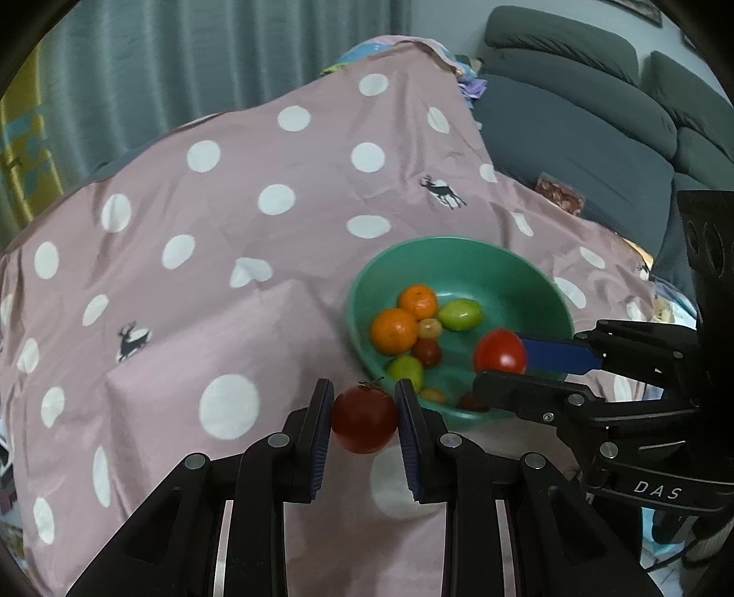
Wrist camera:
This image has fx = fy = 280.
**Which has more distance from the camera: the point at (388, 425) or the point at (486, 115)? Answer in a sentence.**
Of the point at (486, 115) and the point at (388, 425), the more distant from the viewpoint is the point at (486, 115).

**At what distance from the camera does the point at (174, 404) appear? Answer in a sentence.**
From the lens, the point at (174, 404) is about 24.3 cm away.

**the depth at the point at (169, 135)? Answer in a sentence.**
The point at (169, 135) has a depth from the camera of 36.9 cm.

**Distance from camera to the point at (466, 355): does it exceed 20 cm?**
Yes

**What distance separates the point at (160, 357) from the camera? Answer in a sentence.**
Seen from the camera, the point at (160, 357) lies at a depth of 25.6 cm.

**What's the depth to the point at (209, 385)? Answer in a sentence.**
The camera's distance to the point at (209, 385) comes out to 26.2 cm.

